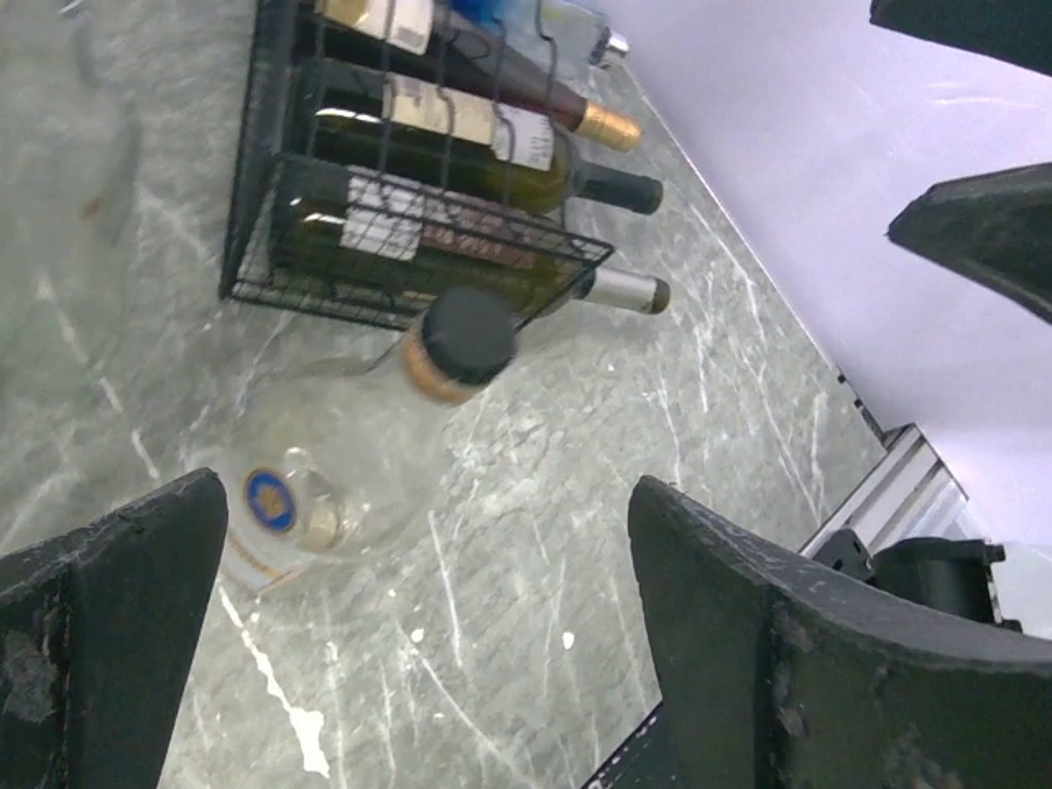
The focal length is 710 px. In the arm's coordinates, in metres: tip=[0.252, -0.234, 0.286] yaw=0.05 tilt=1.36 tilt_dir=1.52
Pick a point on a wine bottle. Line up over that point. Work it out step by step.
Wine bottle: at (515, 165)
Spot straight below the gripper: (219, 636)
Offset right in the picture ≈ 0.142 m
Offset up in the picture ≈ 0.320 m
Picture right, in the arm's axes = (cos(yaw), sin(yaw)) = (cos(0.05), sin(0.05)) = (0.999, 0.050)
Picture up, in the arm's axes = (-sin(yaw), cos(yaw)) = (-0.050, 0.999)
Move = offset right * picture right + offset up * picture up = 0.142 * (0.999, 0.050) + 0.320 * (-0.050, 0.999) = (0.126, 0.327) m
Target = tip + move = (0.252, -0.234) + (0.126, 0.327) = (0.378, 0.093) m
Distance to move = sqrt(0.126^2 + 0.327^2) = 0.350 m
Lined up already (within 0.02 m)? 0.350 >= 0.02, so no
